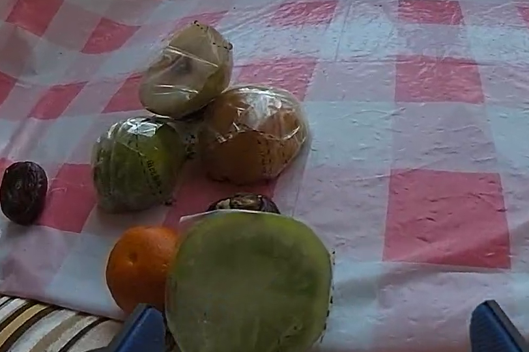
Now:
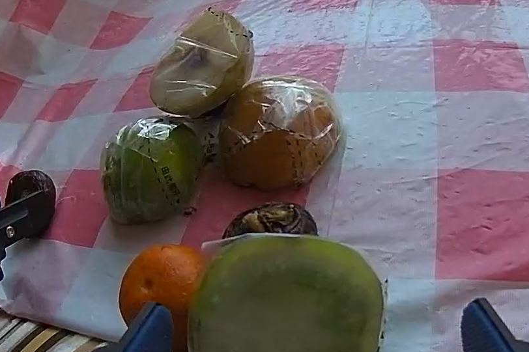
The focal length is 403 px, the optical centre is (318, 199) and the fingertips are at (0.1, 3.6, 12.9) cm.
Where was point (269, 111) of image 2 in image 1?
[243, 114]
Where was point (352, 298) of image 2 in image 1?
[304, 265]
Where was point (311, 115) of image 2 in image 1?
[280, 119]
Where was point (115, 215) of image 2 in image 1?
[103, 203]
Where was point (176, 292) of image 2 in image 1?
[157, 263]
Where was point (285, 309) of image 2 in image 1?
[248, 273]
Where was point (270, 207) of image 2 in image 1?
[241, 196]
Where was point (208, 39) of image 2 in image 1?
[192, 49]
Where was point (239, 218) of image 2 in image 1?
[213, 205]
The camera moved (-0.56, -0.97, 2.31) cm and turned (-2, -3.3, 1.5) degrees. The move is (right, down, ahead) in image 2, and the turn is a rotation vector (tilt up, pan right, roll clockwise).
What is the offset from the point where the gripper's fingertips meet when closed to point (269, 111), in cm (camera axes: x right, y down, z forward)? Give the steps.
Same point in image 1: (243, 114)
Lens distortion: small
Without the rotation = (243, 114) rotated by (2, 3.3, -1.5) degrees = (264, 102)
Parallax in y = 102 − 111 = -9 px, too small to triangulate
Depth ≈ 17.3 cm
Right of the camera ≈ -2.2 cm
Down from the camera ≈ -3.9 cm
Offset = (right, down, depth) − fingertips = (-2.2, -3.9, 17.3) − (0.1, 3.6, 12.9) = (-2.3, -7.5, 4.4) cm
Between the fingers? no
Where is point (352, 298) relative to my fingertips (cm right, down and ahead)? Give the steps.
Same point in image 1: (304, 265)
Lens distortion: small
Without the rotation = (304, 265) rotated by (2, 3.3, -1.5) degrees = (329, 251)
Parallax in y = 251 − 298 = -47 px
Pixels from centre = 251 − 199 = 52 px
Depth = (focal length × move down − pixels from centre × move ahead) / parallax = (403 × (-0.97) − 52 × 2.31) / (-47) = (-390.91 − 120.12) / (-47) = -511.03 / (-47) = 10.9 cm
Right of the camera = (x − centre x) × depth / focal length = (352 − 318) × 10.9 / 403 = 0.9 cm
Down from the camera = (y − centre y) × depth / focal length = (298 − 199) × 10.9 / 403 = 2.7 cm
Offset = (right, down, depth) − fingertips = (0.9, 2.7, 10.9) − (0.1, 3.6, 12.9) = (0.8, -0.9, -2.0) cm
Between the fingers? maybe
